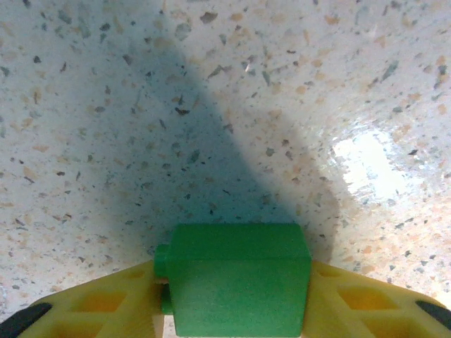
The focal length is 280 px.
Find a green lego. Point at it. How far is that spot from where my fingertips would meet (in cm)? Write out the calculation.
Where the fingertips would meet: at (230, 274), depth: about 9.3 cm
Green lego: at (238, 277), depth: about 7.4 cm
Forward = object depth - fingertip depth = 7.4 - 9.3 = -1.9 cm
Right of the fingertips: about 0.2 cm
Down from the fingertips: about -0.6 cm
Straight-line distance = sqrt(forward^2 + right^2 + down^2) = sqrt((-1.9)^2 + 0.2^2 + (-0.6)^2) = 2.0 cm
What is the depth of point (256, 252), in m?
0.074
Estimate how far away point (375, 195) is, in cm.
8.0
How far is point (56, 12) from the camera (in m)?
0.061
